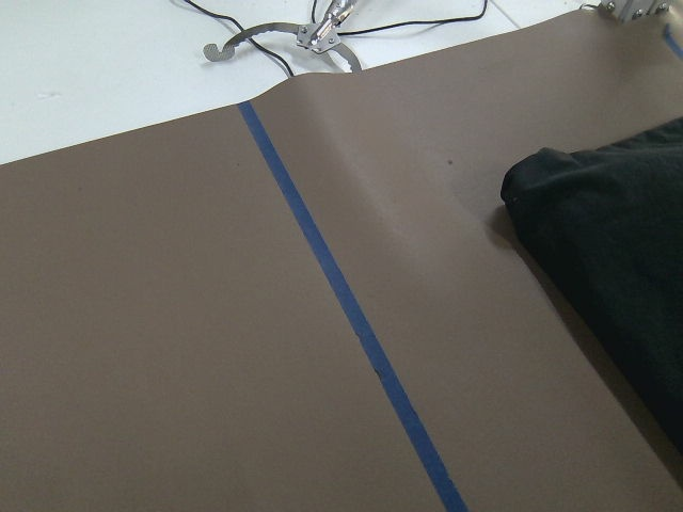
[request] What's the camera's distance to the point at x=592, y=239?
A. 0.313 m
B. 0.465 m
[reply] A
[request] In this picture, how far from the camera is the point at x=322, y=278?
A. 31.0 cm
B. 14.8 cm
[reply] A
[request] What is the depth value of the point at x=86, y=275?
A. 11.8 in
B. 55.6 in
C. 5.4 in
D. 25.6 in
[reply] A
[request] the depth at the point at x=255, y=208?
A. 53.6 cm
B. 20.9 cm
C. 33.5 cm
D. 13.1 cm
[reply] C
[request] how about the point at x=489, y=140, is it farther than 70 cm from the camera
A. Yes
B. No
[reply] B
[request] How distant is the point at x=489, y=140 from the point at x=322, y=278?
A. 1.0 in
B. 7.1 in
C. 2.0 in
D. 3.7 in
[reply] B
